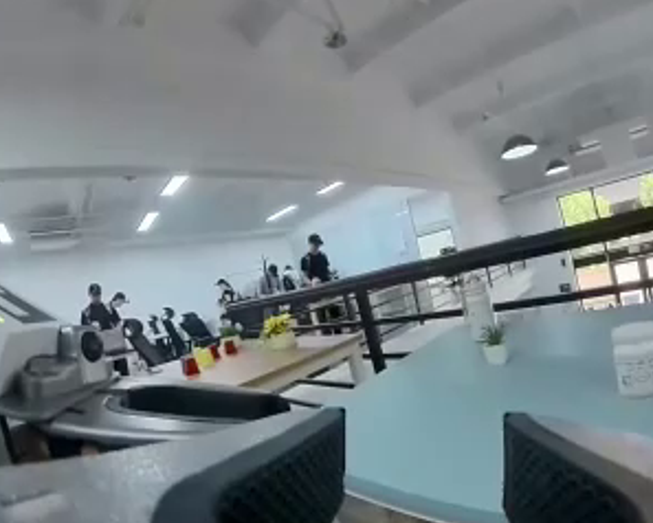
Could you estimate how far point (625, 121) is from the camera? 4.38 meters.
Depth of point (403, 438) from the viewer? 0.50 meters.
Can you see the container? Yes.
